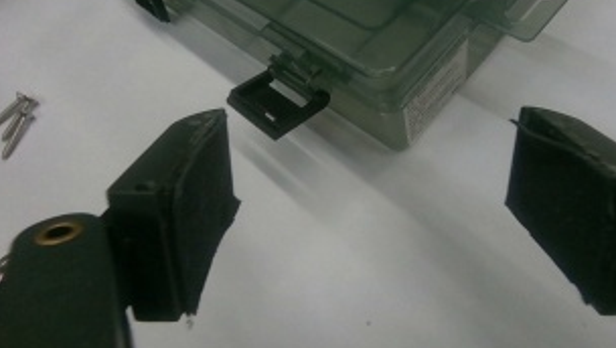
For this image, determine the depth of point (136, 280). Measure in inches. 2.9 inches
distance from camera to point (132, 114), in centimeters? 20.4 centimeters
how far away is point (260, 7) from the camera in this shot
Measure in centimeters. 14.7 centimeters
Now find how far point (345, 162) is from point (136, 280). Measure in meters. 0.100 meters
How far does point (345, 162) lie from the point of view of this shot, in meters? 0.163 meters
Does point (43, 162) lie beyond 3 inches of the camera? yes
